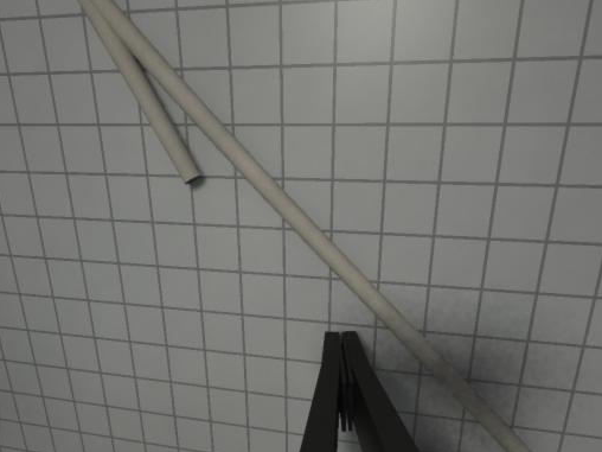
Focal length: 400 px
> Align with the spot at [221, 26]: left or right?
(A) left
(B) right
A
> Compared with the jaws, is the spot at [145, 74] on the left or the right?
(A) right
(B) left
B
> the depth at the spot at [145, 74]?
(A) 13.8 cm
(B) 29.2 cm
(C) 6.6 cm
A
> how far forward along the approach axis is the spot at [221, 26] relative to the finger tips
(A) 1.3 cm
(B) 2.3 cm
B
